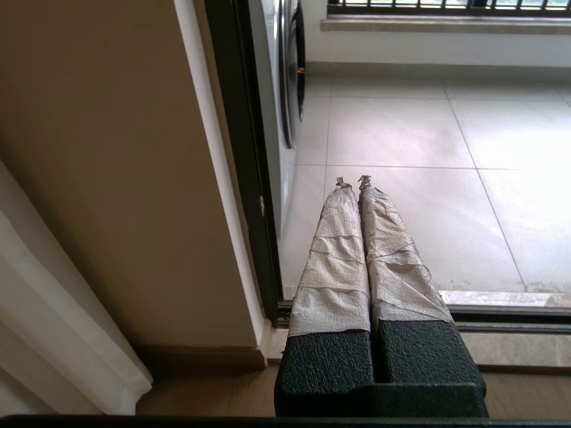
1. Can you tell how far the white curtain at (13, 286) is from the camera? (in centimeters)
60.2 cm.
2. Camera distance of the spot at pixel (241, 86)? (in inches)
22.3 in.
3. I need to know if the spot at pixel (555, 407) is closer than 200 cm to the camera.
yes
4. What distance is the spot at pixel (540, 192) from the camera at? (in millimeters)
Maybe 1376 mm.
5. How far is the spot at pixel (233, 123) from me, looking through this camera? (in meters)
I'd estimate 0.614 m.
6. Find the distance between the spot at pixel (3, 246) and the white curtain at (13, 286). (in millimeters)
They're about 60 mm apart.
